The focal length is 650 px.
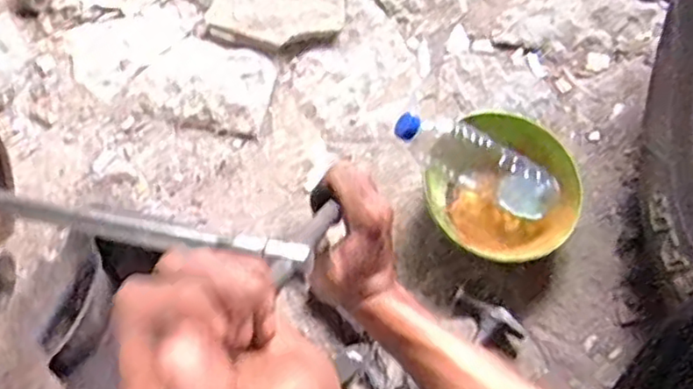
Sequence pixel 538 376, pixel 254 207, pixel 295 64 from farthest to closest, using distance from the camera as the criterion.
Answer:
1. pixel 295 64
2. pixel 254 207
3. pixel 538 376

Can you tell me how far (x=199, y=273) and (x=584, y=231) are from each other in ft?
2.21

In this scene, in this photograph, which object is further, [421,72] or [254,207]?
[421,72]

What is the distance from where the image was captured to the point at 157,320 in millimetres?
247

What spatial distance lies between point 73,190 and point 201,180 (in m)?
0.16

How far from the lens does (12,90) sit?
0.89m

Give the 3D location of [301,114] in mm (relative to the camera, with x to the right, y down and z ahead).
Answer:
(-63, -112, 910)

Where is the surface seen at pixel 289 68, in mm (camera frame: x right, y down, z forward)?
(-82, -182, 945)

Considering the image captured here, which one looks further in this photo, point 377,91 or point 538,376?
point 377,91

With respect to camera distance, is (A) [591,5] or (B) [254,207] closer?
(B) [254,207]

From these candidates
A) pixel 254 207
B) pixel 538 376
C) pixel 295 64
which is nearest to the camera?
pixel 538 376

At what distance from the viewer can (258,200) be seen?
856mm

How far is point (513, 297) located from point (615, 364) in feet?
0.44

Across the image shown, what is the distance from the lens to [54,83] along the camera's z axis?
0.90 m

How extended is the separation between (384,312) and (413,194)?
36.2cm

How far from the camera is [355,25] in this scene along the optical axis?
3.216ft

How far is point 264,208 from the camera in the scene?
2.791ft

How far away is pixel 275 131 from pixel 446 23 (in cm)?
31.4

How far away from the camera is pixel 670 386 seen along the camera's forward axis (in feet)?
1.64

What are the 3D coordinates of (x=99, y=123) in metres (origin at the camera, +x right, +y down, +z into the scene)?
(-0.335, -0.096, 0.887)

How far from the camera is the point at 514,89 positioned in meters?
0.92

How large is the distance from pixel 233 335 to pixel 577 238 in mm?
651

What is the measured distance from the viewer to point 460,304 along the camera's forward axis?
0.78 m
